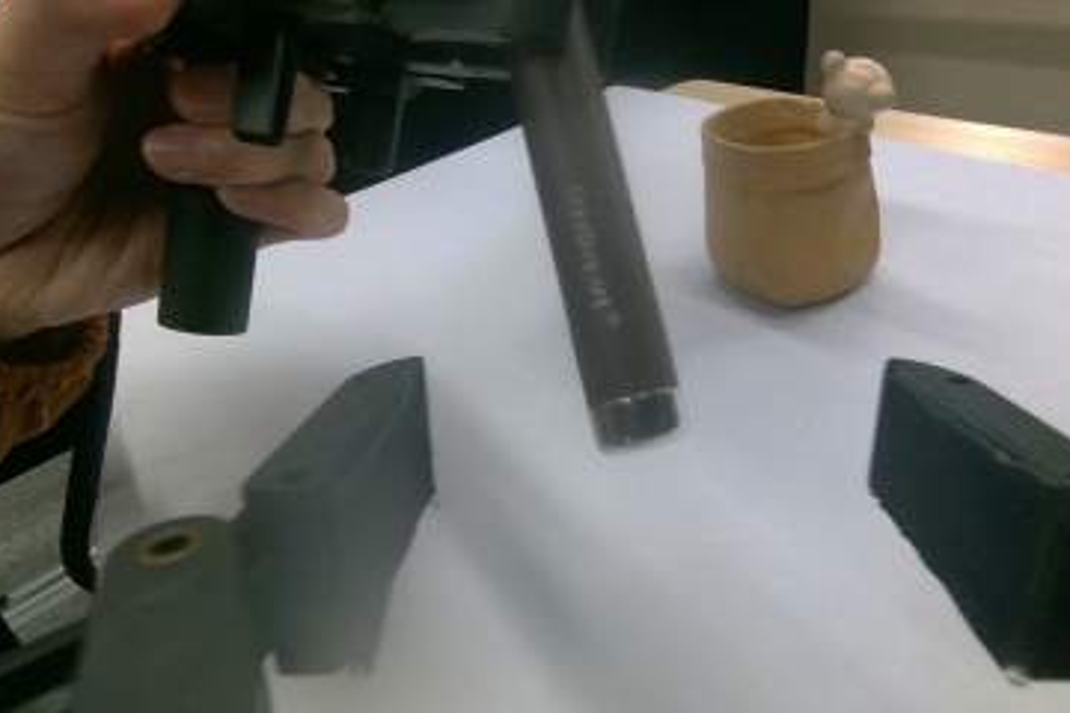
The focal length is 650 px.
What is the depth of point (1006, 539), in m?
0.071
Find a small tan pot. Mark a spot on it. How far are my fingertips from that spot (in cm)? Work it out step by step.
Where the fingertips would meet: pixel (644, 393), depth ≈ 11.2 cm
Small tan pot: pixel (789, 203), depth ≈ 27.9 cm
Ahead = object depth - fingertip depth = 27.9 - 11.2 = 16.7 cm
Right of the fingertips ≈ 7.6 cm
Down from the fingertips ≈ -7.2 cm
Total distance = √(ahead² + right² + down²) = √(16.7² + 7.6² + (-7.2)²) = 19.7 cm
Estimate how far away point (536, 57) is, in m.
0.124
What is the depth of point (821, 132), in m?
0.282
